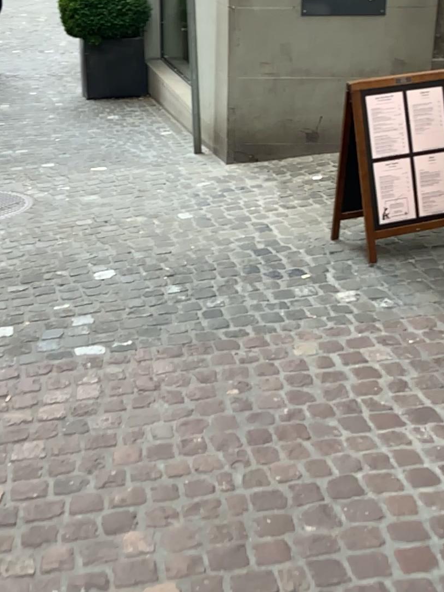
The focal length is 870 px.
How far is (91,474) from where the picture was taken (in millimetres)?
2639

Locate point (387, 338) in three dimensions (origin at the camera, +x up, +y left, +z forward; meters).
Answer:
(-0.16, -0.64, 3.40)

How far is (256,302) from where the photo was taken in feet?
12.4

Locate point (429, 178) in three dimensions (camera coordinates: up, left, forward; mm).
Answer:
(564, -994, 4150)

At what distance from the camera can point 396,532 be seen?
2321 mm

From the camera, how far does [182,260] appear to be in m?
4.21

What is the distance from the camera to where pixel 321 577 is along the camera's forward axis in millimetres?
2180

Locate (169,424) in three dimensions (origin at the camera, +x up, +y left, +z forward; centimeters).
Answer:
(-41, 17, 288)

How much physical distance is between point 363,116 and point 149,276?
124 cm

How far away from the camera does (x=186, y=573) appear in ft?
7.29

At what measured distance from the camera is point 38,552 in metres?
2.32

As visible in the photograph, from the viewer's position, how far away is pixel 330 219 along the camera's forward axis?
4353 mm

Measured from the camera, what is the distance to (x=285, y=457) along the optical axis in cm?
267
